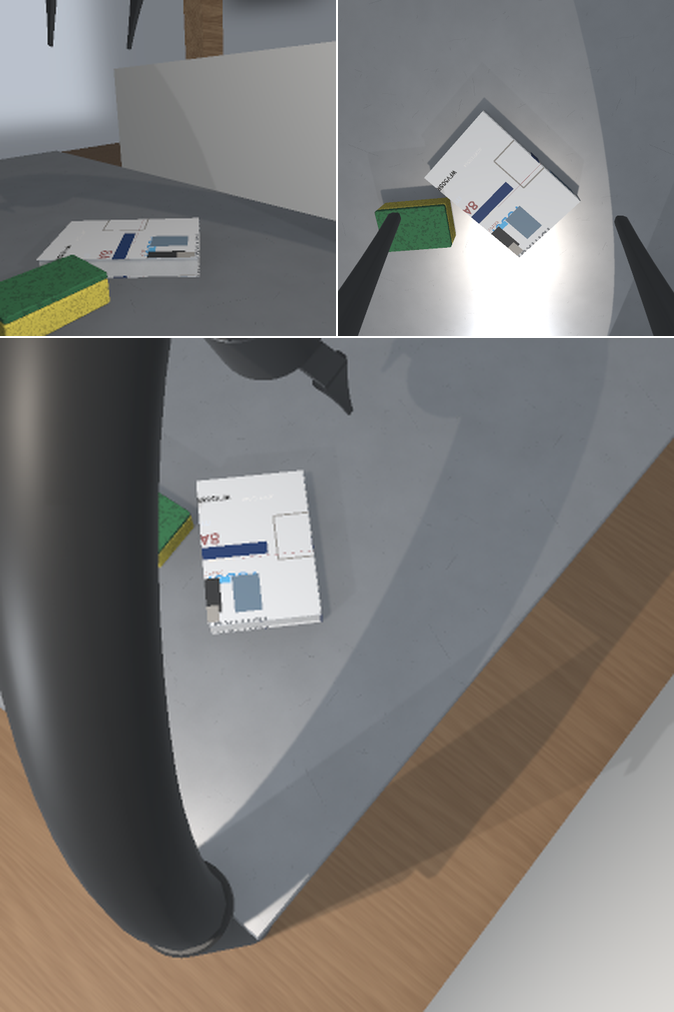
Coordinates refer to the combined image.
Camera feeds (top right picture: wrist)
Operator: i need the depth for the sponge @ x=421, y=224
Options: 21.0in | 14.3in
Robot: 14.3in
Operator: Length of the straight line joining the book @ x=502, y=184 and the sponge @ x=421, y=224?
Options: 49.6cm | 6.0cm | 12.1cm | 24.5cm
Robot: 12.1cm
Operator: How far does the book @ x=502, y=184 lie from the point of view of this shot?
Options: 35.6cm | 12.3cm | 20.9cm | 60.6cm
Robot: 35.6cm
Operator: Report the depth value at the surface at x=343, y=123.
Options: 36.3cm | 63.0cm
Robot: 36.3cm
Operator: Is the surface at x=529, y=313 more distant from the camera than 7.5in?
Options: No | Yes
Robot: Yes
